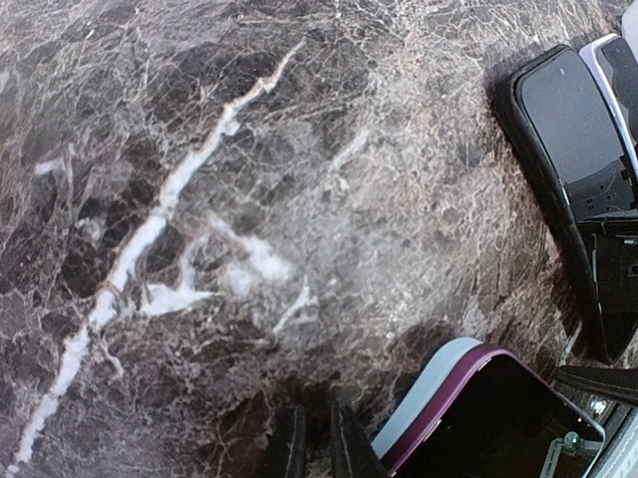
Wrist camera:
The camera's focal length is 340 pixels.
Query: What distance is there between pixel column 304, row 380 and pixel column 325, row 360 (cm)?
Result: approximately 0.9 cm
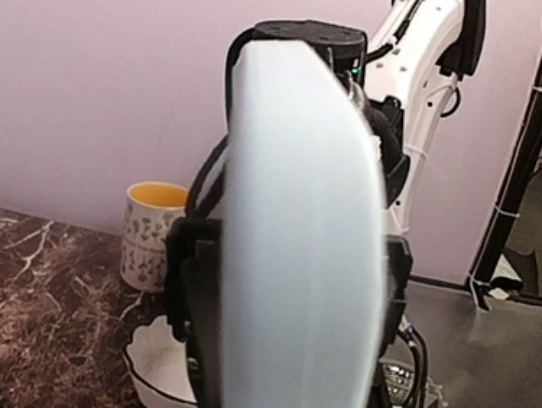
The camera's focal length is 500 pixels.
Query: What distance is there between pixel column 41, row 15 and pixel column 116, row 9 (cm)?
Result: approximately 13.5 cm
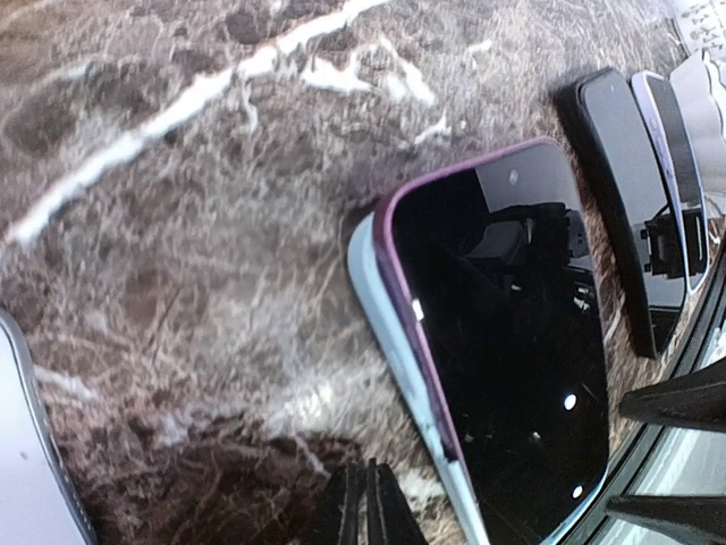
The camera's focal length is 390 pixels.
Query: What distance is there between pixel column 78, row 497 and pixel column 405, row 449 (cm)?
Result: approximately 8.9 cm
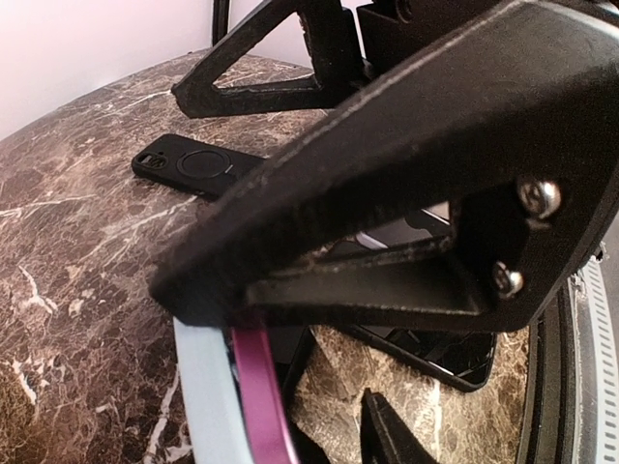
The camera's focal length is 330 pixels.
Query: What distance is there between pixel column 575, row 336 and pixel column 338, row 129 (cm)?
Result: approximately 33.9 cm
